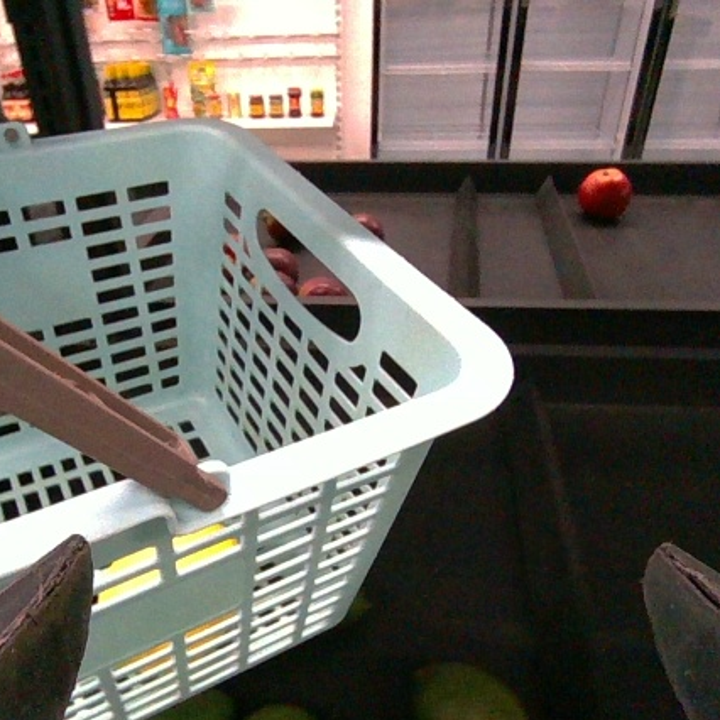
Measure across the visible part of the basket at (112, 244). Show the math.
Real span ≈ 31.6 cm
Edges: (141, 125), (141, 717)
Span in pixels = 717 - 125 = 592 px
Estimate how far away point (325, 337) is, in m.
0.326
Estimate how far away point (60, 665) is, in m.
0.089
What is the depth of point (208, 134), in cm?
38.5
